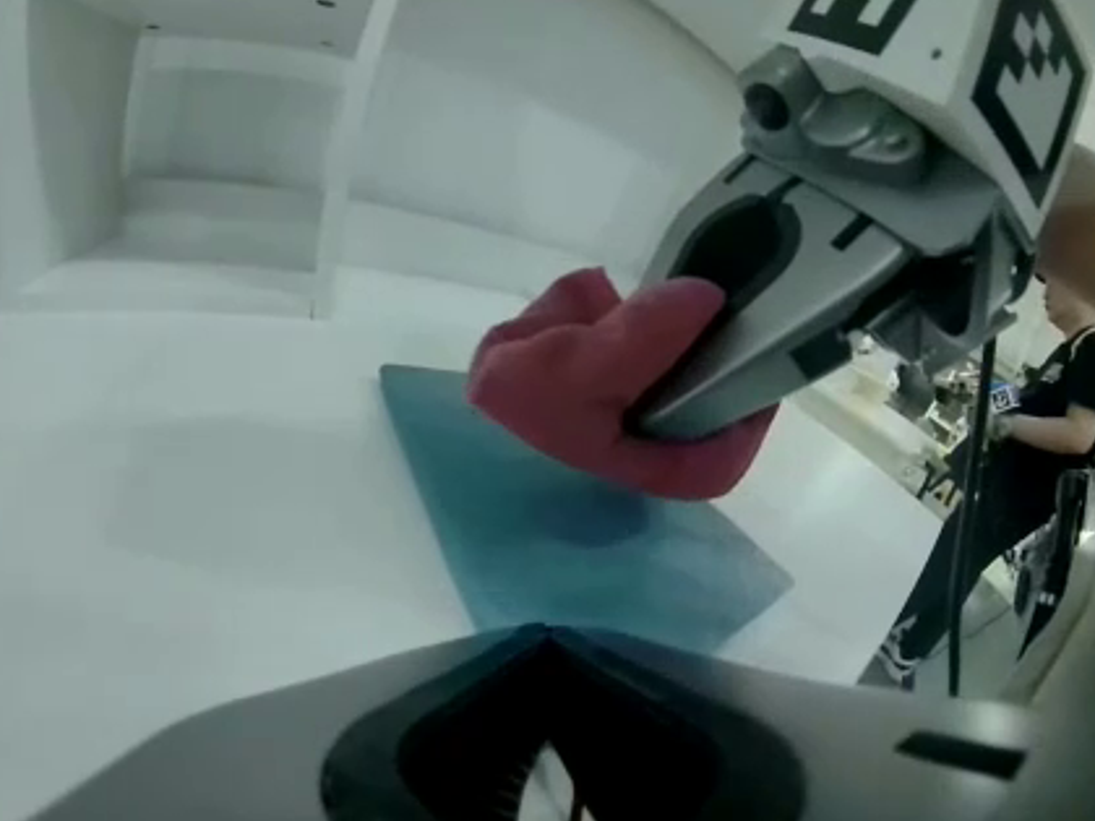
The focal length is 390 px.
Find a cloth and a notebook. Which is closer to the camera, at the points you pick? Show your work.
Cloth: at (598, 379), depth ~ 11.2 cm
Notebook: at (585, 527), depth ~ 16.8 cm
Comparison: 11.2 < 16.8
Closer: cloth
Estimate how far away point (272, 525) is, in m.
0.125
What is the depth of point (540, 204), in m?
0.550
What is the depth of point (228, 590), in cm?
9.9
